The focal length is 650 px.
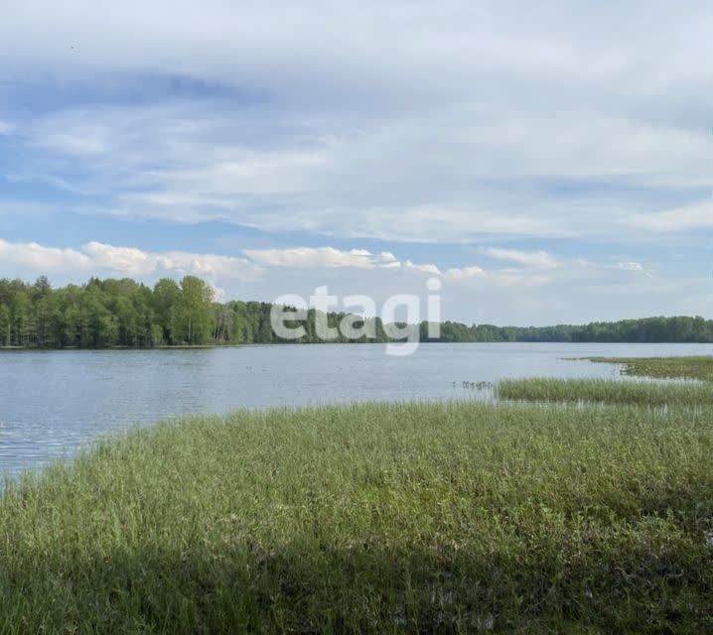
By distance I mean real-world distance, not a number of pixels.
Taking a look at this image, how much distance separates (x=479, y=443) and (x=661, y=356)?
6668 cm

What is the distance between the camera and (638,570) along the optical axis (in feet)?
23.1

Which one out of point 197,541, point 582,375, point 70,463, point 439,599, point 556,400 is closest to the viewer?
point 439,599

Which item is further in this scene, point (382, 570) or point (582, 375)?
point (582, 375)

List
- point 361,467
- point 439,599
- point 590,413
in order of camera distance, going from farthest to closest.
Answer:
point 590,413
point 361,467
point 439,599

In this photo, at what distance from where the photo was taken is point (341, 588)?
659cm

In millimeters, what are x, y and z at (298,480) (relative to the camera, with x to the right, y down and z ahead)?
(-1013, 2850, 11312)

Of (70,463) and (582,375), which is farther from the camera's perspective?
(582,375)

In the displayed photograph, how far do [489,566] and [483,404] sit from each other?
15.3 meters

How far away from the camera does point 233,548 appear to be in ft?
25.0

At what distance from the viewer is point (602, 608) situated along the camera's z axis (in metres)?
6.20

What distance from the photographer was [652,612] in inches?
237

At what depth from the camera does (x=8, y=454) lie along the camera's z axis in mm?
17234

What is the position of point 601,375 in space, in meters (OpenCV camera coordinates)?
(16.93, 4.02, 44.84)

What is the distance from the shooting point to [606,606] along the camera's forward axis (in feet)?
20.5

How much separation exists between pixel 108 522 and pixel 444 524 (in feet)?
15.0

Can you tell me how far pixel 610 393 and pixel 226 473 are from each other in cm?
2168

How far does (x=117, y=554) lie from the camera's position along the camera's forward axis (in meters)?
7.68

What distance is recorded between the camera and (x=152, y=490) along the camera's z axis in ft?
34.7

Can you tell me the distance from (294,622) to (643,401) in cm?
2448

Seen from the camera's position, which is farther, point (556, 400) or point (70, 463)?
point (556, 400)

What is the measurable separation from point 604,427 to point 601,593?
33.8 ft

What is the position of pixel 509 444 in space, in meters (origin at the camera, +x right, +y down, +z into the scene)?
(3.34, 2.76, 14.13)
